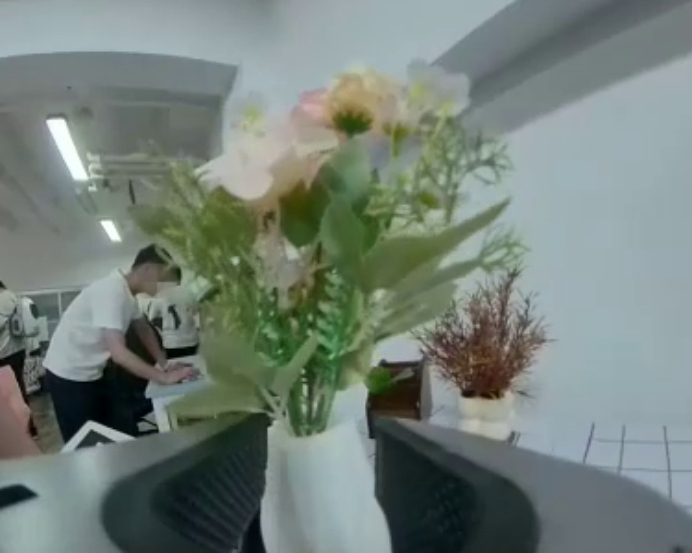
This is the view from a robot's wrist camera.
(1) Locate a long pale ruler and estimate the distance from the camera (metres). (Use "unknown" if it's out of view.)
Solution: unknown
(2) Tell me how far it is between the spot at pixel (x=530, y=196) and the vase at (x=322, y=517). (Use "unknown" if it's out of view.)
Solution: roughly 0.639 m
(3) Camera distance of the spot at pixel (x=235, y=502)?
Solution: About 0.062 m.
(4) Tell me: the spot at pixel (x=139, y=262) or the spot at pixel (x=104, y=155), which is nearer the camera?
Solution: It's the spot at pixel (x=139, y=262).
